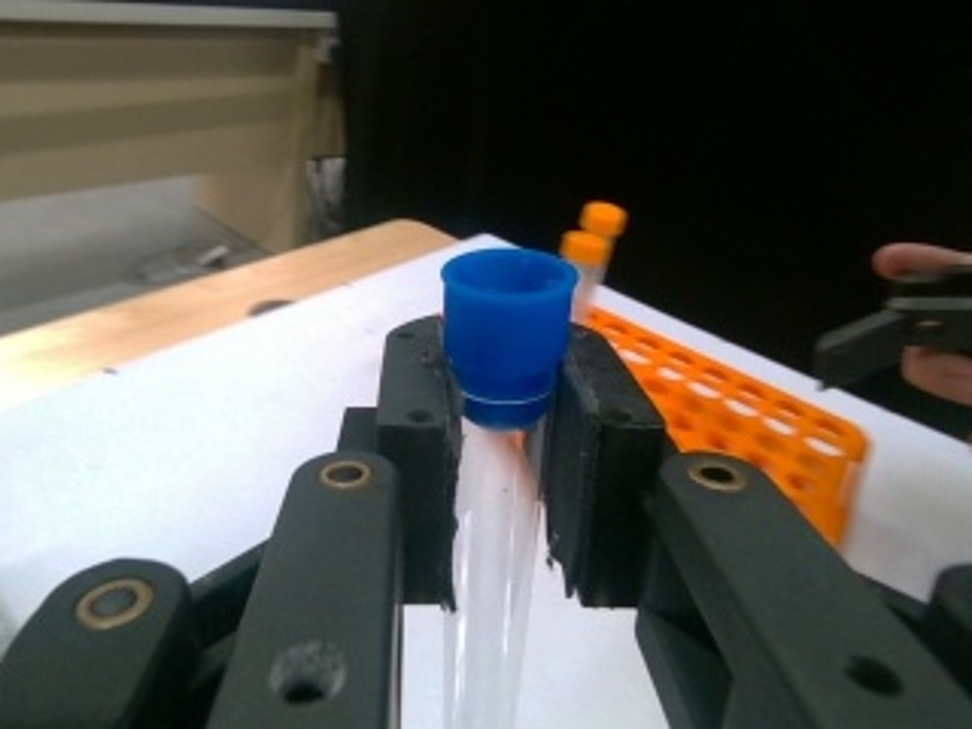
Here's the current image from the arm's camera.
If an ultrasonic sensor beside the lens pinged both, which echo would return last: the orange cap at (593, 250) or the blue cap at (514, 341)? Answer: The orange cap.
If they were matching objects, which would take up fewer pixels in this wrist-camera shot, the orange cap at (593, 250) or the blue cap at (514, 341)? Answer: The orange cap.
